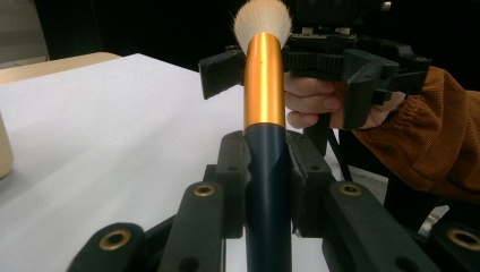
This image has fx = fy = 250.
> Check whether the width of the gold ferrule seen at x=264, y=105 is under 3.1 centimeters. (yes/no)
Yes.
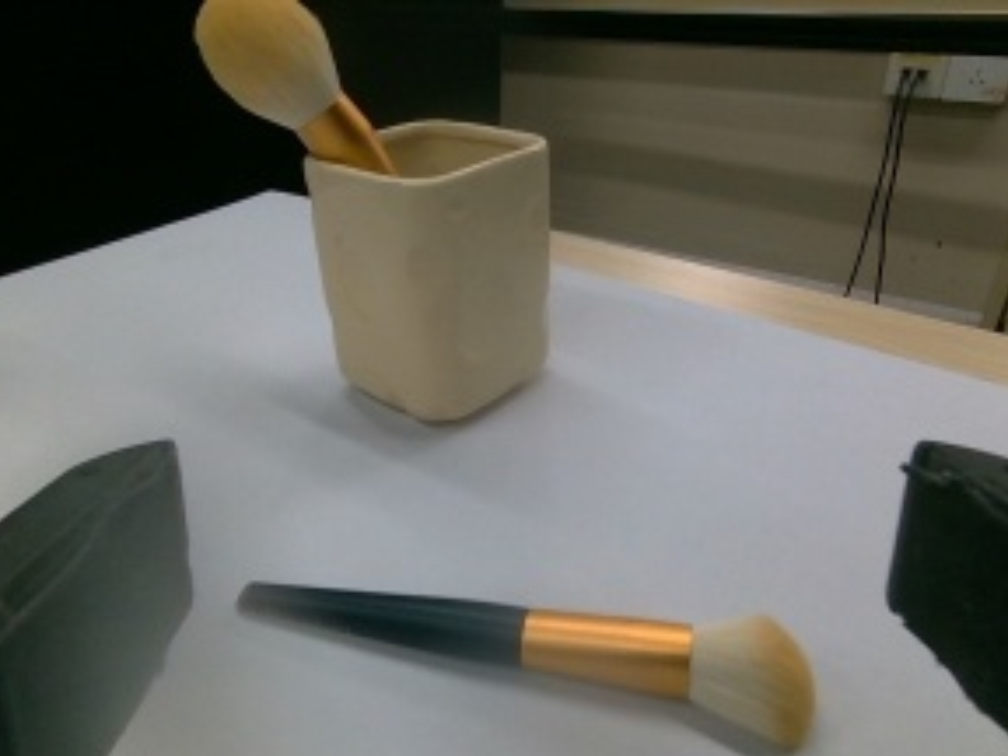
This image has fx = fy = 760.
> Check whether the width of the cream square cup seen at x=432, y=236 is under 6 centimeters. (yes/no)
No.
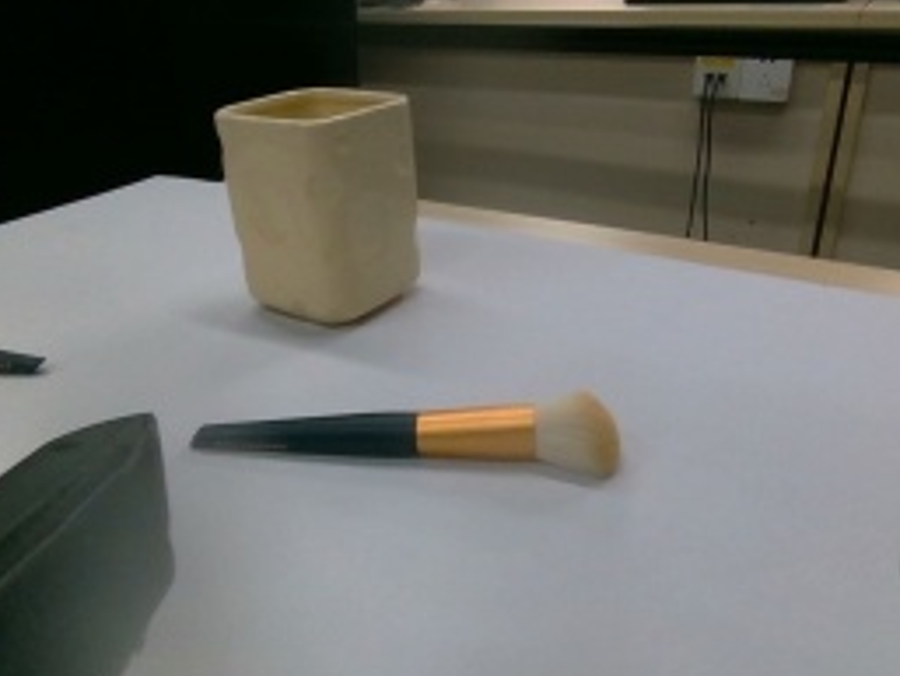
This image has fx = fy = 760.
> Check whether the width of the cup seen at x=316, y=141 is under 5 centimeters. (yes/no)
No.
